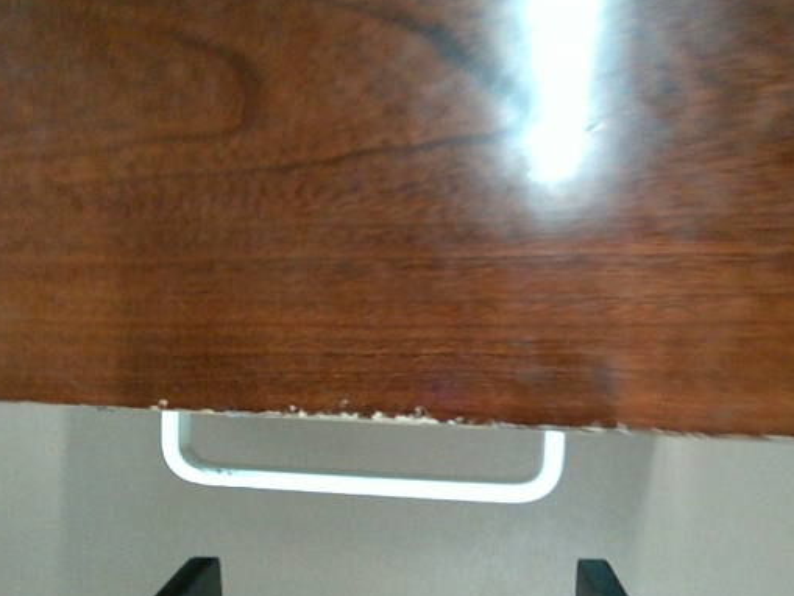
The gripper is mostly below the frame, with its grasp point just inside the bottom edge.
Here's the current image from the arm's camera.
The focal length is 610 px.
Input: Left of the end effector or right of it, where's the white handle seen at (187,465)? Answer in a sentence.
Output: The side of the gripper that the white handle seen at (187,465) is on is the left.
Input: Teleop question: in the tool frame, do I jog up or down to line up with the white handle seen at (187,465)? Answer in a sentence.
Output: In the tool frame, pointing straight at the white handle seen at (187,465) requires the gripper to move down.
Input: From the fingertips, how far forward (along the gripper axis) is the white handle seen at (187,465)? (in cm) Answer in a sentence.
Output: In the pointing direction, the distance still to close between the jaws and the white handle seen at (187,465) is 24.3 cm.
